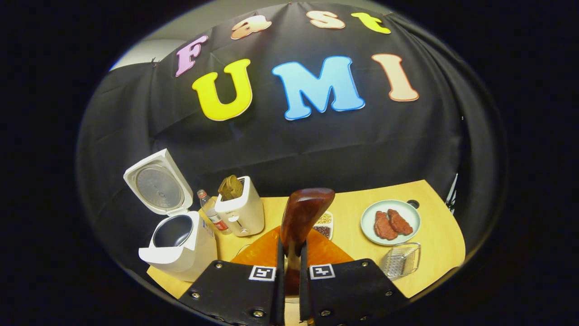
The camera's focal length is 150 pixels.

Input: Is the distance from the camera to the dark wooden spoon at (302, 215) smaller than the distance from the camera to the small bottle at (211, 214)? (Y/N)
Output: Y
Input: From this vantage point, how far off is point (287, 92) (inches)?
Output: 21.4 inches
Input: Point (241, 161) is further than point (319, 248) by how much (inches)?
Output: 23.7 inches
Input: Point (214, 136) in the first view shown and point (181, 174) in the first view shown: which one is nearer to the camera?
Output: point (181, 174) in the first view shown
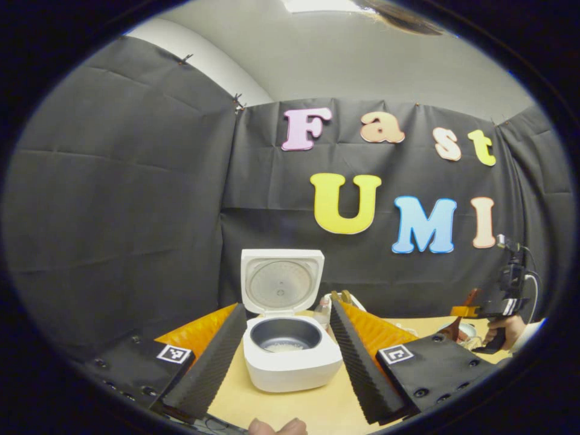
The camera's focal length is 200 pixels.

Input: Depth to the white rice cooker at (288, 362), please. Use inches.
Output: 12.1 inches
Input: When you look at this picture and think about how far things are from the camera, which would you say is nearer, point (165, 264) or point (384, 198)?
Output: point (165, 264)
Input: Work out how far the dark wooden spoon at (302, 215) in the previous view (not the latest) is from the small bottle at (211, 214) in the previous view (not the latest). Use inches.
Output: 18.7 inches
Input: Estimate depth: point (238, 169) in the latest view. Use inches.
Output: 45.3 inches
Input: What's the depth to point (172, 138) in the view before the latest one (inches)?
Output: 25.0 inches
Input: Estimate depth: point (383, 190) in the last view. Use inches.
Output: 34.6 inches
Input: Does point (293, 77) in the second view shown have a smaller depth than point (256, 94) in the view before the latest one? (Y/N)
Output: N
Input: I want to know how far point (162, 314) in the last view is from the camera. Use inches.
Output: 25.1 inches
